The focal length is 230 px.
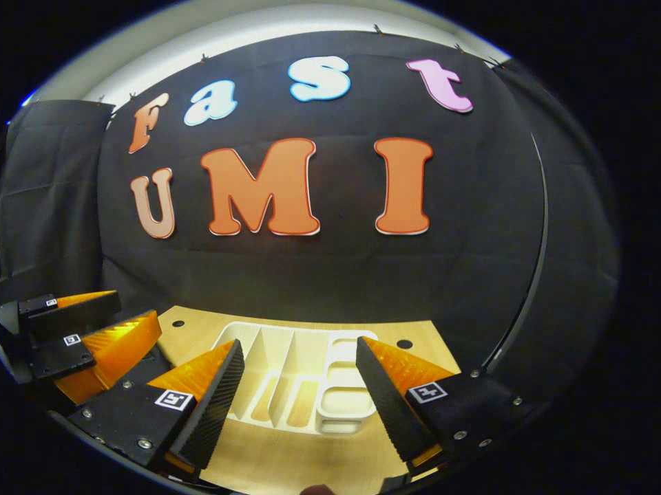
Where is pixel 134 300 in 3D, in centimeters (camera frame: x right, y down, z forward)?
(-106.2, 33.3, 82.5)

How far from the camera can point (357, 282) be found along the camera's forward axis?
2.216ft

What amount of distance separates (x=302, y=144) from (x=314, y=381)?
70.2cm

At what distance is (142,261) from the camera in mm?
746

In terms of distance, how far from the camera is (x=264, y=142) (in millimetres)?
539

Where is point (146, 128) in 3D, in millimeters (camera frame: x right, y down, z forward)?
(-681, -555, 506)

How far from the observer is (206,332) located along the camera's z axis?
65.9 cm

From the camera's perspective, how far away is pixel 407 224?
58.3cm

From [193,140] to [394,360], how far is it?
80.4 cm

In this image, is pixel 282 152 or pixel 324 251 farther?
pixel 324 251

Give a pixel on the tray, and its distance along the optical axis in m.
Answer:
[292,357], 0.477 m

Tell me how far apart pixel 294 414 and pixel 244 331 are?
0.27 meters

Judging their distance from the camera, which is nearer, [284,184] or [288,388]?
[288,388]

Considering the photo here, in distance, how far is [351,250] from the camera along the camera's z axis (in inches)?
24.88

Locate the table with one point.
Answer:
(289, 460)

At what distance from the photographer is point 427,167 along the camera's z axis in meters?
0.52

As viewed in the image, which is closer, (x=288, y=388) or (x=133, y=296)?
(x=288, y=388)

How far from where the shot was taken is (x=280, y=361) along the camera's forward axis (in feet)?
1.62

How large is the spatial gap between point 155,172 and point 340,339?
2.860 ft
